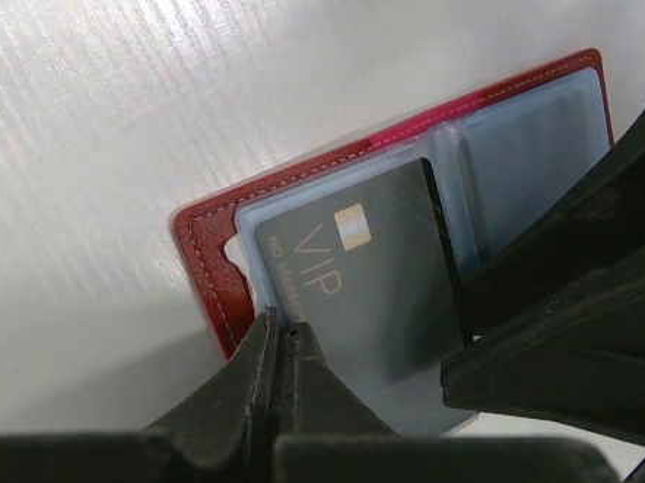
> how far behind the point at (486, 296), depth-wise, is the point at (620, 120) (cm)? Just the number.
5
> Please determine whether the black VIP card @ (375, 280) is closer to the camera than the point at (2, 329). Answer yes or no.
no
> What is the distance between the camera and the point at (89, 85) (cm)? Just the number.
12
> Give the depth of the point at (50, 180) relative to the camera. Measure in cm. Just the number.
12
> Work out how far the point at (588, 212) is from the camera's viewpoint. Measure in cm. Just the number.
15
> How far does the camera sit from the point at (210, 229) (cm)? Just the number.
14
